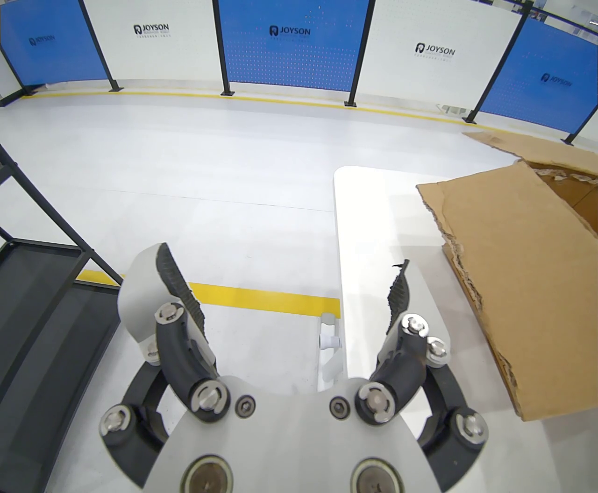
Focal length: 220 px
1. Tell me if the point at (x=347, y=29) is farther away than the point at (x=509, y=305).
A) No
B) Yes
B
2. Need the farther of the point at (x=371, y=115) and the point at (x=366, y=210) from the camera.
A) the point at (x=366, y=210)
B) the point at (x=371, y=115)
B
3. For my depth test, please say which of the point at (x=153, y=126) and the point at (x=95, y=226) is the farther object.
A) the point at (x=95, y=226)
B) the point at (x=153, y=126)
B
